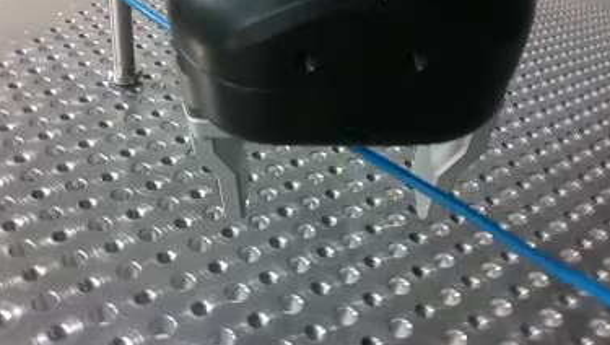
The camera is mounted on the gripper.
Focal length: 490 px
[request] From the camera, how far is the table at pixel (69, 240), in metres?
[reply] 0.186m.
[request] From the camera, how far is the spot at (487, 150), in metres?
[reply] 0.292m.
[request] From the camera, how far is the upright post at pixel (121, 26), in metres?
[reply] 0.268m.
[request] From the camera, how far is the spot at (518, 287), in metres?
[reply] 0.204m.
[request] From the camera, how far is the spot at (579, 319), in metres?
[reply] 0.195m.
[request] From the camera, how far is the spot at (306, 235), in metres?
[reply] 0.211m.
